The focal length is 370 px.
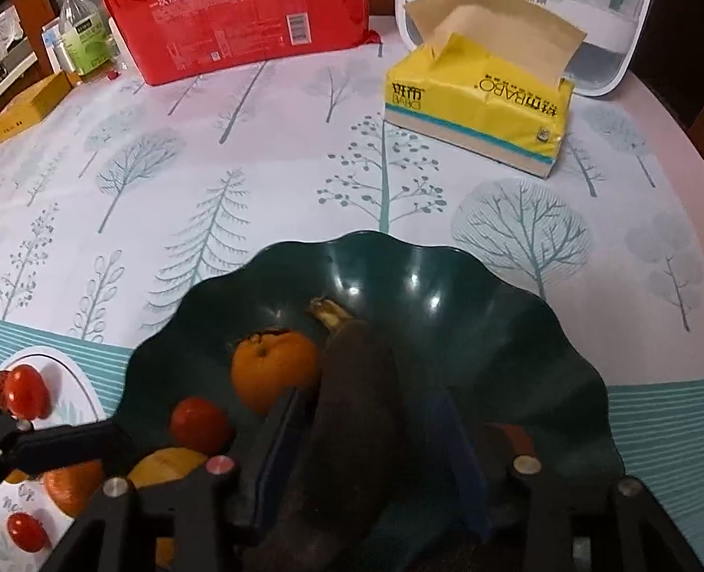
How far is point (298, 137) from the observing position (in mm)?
269

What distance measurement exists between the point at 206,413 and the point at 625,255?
26.5 cm

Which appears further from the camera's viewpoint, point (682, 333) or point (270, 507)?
point (682, 333)

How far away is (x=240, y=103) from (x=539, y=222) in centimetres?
28.0

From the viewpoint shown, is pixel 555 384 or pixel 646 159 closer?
pixel 555 384

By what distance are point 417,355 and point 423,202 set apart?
105 mm

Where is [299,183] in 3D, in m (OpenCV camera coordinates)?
(-0.036, -0.070, 0.241)

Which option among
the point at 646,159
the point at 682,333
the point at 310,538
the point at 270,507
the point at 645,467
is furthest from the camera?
the point at 646,159

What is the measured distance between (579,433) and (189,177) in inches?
11.83

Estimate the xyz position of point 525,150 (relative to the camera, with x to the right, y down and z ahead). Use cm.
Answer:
(11.8, -9.5, 22.0)

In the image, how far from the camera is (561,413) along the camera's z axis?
138 mm

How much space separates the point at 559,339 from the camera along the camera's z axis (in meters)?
0.148

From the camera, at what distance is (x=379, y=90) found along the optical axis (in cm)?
29.8

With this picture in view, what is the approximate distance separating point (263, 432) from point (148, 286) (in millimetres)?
162

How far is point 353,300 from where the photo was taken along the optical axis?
0.179 meters

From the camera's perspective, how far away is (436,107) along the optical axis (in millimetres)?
234

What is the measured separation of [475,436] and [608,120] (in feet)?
1.193

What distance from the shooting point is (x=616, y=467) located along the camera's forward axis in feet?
0.369

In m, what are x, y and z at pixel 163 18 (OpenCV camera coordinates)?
(-0.203, -0.284, 0.271)

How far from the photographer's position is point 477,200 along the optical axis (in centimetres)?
22.4

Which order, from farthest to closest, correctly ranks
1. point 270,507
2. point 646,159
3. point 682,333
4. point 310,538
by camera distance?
point 646,159
point 682,333
point 310,538
point 270,507

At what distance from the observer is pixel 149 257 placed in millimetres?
221

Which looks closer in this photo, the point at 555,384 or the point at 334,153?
the point at 555,384
